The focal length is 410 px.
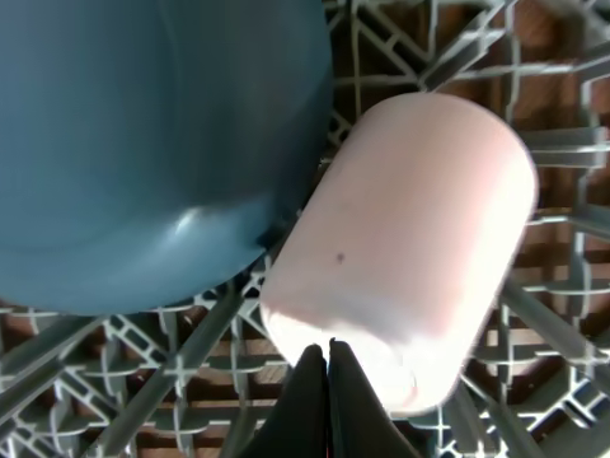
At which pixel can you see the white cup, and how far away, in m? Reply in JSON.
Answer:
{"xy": [411, 242], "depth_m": 0.110}

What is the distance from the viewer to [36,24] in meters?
0.13

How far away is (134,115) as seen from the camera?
135 mm

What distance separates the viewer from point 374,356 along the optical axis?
105 mm

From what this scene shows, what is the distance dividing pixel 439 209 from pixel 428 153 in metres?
0.02

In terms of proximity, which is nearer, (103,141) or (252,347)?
(103,141)

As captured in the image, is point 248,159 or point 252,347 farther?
point 252,347

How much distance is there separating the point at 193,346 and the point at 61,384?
136 mm

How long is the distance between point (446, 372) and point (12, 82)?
0.16 meters

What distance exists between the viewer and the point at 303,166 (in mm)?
163

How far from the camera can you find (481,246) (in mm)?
116

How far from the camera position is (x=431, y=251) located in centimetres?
10.9

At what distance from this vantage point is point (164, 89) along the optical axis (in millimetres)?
134

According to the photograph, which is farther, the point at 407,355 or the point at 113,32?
the point at 113,32

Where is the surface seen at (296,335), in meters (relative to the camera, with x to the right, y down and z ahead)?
(-0.002, 0.030, 0.115)

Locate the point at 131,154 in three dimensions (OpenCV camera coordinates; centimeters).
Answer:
(-5.7, -2.5, 13.7)

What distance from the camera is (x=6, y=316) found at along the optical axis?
255 mm

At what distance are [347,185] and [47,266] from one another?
0.11 meters
